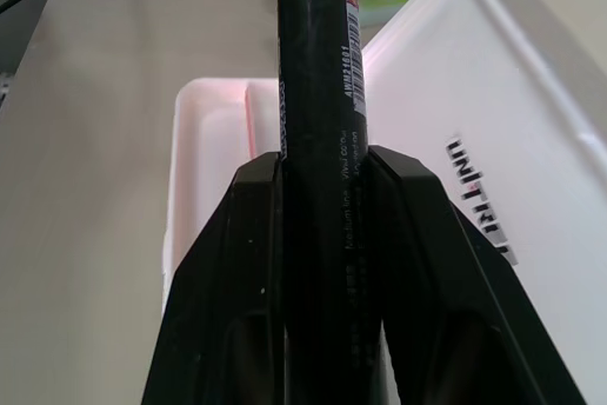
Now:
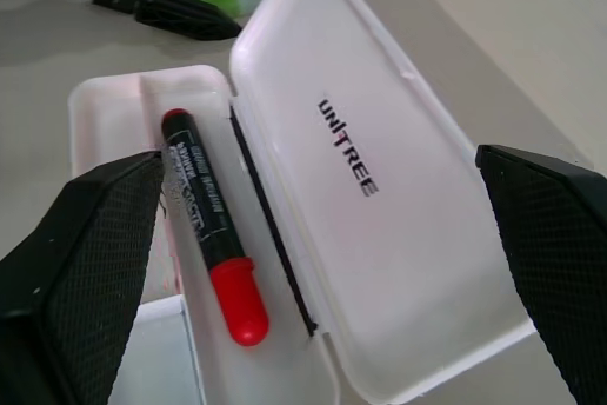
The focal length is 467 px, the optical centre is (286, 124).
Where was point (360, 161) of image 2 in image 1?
[496, 223]
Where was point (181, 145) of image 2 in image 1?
hidden
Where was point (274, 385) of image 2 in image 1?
out of view
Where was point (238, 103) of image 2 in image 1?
hidden
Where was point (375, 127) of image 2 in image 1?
[522, 187]
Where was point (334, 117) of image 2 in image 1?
[466, 164]
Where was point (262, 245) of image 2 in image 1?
hidden
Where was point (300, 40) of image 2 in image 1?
[434, 68]
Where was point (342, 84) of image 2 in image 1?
[483, 127]
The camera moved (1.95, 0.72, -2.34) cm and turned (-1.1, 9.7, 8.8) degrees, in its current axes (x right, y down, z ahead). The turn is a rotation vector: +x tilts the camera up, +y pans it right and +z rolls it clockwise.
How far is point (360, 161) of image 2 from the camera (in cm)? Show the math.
Match in image 1: (496, 223)
Lens distortion: small
Corrected for the turn = (496, 223) rotated by (1.1, -9.7, -8.8) degrees = (418, 183)
Shift in x = 418 − 360 = 58 px
Pixels from centre = 418 − 286 = 132 px
Depth = (focal length × move right − pixels from centre × move ahead) ÷ shift = (467 × 1.95 − 132 × (-2.34)) ÷ 58 = (910.65 − (-308.88)) ÷ 58 = 1219.53 ÷ 58 = 21.0 cm
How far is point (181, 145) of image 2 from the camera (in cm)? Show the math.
Match in image 1: hidden, so can't triangulate
Depth ≈ 25.1 cm
